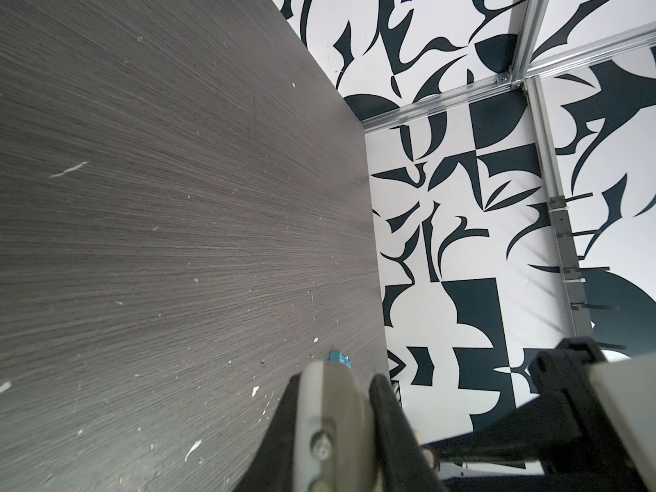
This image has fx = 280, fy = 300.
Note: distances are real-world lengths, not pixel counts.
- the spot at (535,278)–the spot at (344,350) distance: 51.2 cm
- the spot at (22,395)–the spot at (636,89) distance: 105.4 cm
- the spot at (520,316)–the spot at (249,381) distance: 67.6 cm
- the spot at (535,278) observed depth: 66.3 cm
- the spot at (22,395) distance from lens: 15.3 cm
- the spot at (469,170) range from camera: 73.8 cm
